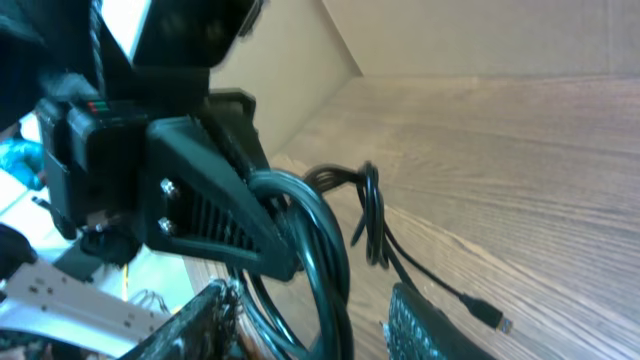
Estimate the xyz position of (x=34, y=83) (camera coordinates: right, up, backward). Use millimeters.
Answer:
(-165, 55, -187)

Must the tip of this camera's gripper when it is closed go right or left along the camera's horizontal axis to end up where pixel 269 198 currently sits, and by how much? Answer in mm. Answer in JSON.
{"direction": "left", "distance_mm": 19}

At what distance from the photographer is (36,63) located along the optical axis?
0.599 feet

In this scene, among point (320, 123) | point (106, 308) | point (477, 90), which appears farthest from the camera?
point (320, 123)

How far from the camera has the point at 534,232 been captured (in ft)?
1.41

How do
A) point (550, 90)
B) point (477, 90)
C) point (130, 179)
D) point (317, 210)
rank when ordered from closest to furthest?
1. point (317, 210)
2. point (130, 179)
3. point (550, 90)
4. point (477, 90)

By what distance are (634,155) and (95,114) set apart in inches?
23.14

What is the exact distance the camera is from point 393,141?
0.75m

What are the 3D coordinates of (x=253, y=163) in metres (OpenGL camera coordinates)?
(-0.027, 0.006, -0.140)

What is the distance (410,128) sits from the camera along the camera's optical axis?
2.436 feet

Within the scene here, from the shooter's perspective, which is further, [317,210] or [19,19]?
[19,19]

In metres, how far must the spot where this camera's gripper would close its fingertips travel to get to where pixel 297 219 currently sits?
0.03

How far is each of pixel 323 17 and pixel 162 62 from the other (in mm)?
1012

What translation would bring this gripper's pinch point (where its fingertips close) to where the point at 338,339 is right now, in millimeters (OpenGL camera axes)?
(7, -19, -13)

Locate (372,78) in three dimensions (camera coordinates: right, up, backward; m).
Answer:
(0.178, 0.320, -1.040)

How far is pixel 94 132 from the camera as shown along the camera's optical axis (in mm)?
116

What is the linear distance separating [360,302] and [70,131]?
0.47 metres

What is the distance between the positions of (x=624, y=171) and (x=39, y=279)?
718mm

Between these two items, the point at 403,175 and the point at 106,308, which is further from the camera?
the point at 403,175

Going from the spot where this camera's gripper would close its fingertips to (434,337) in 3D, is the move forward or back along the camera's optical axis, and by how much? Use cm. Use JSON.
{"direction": "back", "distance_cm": 3.1}

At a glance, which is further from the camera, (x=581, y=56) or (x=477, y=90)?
(x=477, y=90)

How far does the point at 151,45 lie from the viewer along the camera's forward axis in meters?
0.13

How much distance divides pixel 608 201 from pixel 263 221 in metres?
0.48

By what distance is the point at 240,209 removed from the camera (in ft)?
0.41

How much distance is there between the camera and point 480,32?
0.66 meters

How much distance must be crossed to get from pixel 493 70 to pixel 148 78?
74.3 centimetres

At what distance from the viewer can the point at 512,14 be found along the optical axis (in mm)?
583
